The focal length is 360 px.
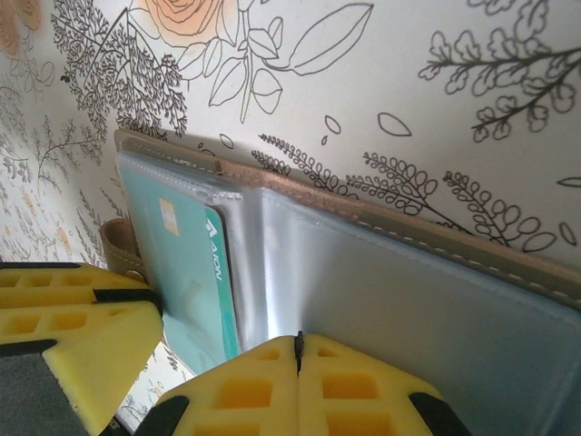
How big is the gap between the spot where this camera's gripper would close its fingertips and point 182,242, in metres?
0.046

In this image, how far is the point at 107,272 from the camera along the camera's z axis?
147 mm

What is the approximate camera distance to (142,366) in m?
0.125

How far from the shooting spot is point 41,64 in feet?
0.520

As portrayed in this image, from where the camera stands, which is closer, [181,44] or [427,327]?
[427,327]

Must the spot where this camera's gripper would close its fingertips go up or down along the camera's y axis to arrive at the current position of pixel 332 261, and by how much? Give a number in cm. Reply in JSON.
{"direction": "up", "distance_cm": 2.6}

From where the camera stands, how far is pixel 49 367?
0.097 m

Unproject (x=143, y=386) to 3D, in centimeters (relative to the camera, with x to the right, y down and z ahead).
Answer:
(-10.1, 11.5, 23.8)

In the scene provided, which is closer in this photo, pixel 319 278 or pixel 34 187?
pixel 319 278

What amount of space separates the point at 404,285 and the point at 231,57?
6.5 cm

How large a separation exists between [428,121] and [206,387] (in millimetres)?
63

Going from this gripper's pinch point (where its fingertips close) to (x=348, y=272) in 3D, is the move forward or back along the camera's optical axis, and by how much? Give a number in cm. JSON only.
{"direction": "back", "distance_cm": 1.8}

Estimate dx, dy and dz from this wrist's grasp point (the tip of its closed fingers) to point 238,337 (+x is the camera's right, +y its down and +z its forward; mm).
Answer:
(-18, 0, 12)

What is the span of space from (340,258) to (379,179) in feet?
0.060

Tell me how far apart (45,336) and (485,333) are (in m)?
0.113

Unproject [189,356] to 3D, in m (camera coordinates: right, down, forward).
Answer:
(-0.042, 0.056, 0.143)

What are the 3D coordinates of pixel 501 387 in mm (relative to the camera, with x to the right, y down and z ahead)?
(36, 30, 61)

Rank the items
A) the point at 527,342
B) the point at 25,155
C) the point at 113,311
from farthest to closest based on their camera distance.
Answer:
the point at 25,155 → the point at 113,311 → the point at 527,342

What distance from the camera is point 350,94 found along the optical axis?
0.222 ft

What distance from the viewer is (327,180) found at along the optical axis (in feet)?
0.257

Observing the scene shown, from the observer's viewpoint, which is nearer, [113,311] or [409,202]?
[409,202]

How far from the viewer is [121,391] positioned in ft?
0.383

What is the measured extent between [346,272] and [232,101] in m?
0.050

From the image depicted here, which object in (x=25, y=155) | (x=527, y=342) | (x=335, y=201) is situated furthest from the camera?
(x=25, y=155)

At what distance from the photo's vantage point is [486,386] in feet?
0.208

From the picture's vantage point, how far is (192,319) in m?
0.124

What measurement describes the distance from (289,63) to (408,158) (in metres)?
0.032
